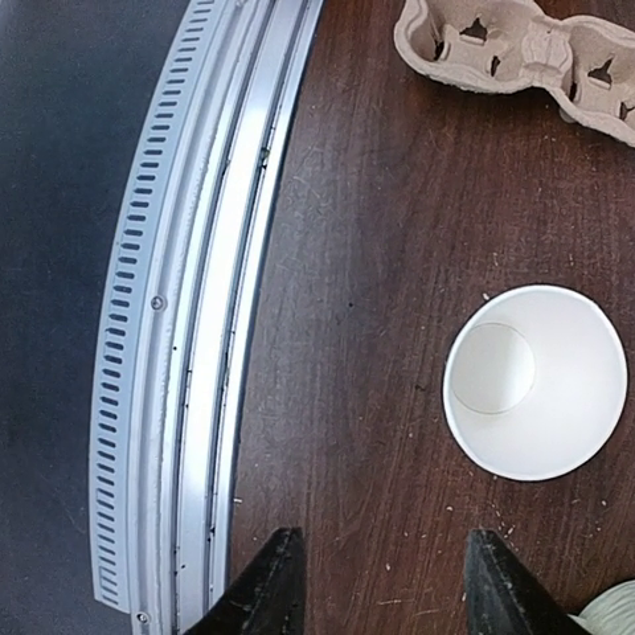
Is the white bowl at (536,363) sitting left or right of the fingertips?
Answer:
right
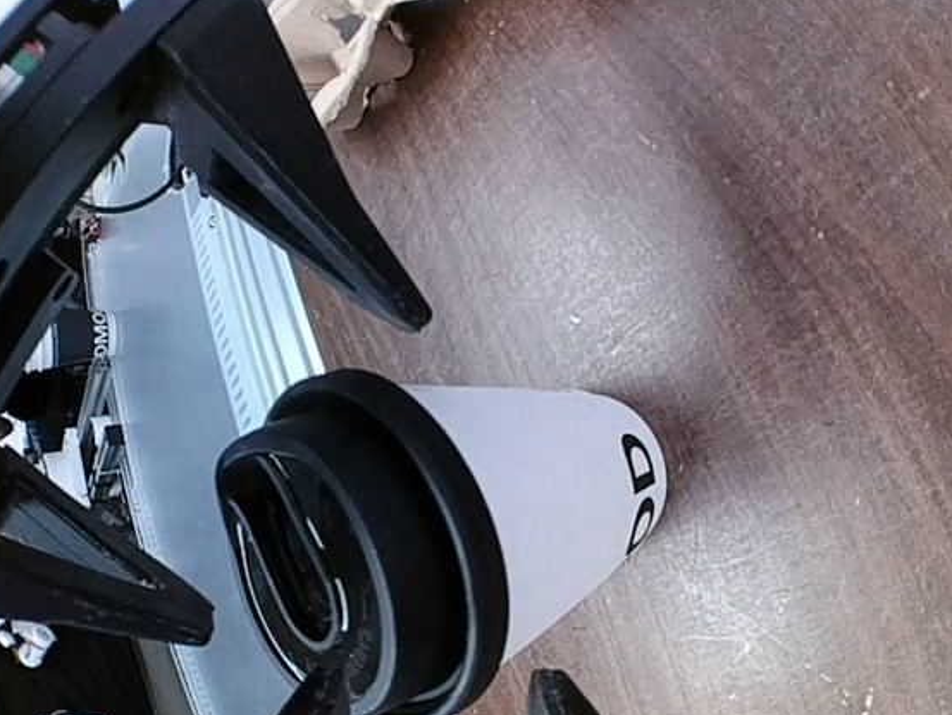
Is the black lid at (355,509) sitting left or right of the fingertips?
Answer:
left
